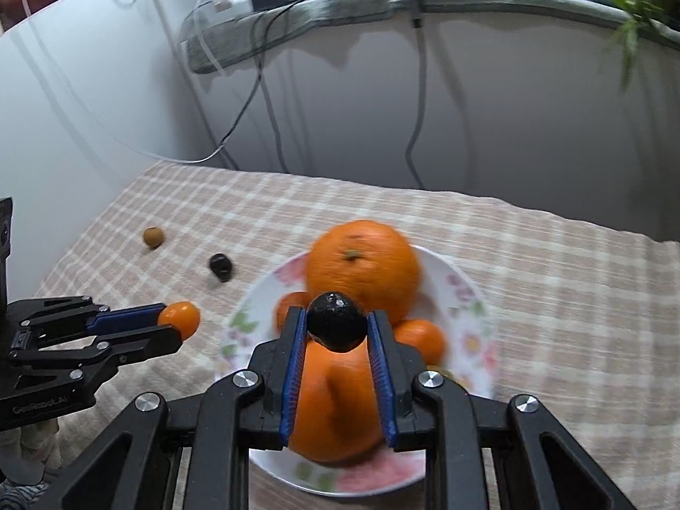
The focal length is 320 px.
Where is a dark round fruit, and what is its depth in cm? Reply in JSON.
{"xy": [337, 323], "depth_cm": 11.4}
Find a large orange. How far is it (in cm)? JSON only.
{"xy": [360, 259], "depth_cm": 17.8}
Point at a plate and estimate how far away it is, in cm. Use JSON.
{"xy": [450, 302], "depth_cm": 19.9}
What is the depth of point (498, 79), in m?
0.32
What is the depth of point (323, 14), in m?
0.35
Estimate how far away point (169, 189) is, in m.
0.45
